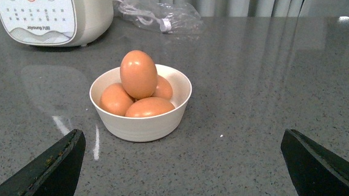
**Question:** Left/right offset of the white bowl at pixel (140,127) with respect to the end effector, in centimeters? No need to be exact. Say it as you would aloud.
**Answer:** left: three centimetres

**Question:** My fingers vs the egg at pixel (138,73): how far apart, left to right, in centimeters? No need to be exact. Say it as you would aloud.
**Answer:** left: three centimetres

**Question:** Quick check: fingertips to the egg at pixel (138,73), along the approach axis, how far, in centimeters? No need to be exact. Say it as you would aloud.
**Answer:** sixteen centimetres

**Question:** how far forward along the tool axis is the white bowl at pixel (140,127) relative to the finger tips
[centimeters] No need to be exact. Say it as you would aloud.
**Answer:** eleven centimetres

